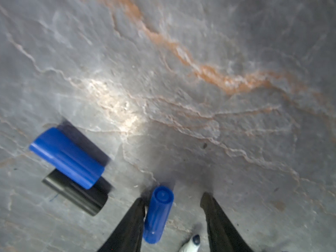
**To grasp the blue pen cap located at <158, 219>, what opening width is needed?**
1.4 cm

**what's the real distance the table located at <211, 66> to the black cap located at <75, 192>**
9.4 cm

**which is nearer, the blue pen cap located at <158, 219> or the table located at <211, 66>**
the table

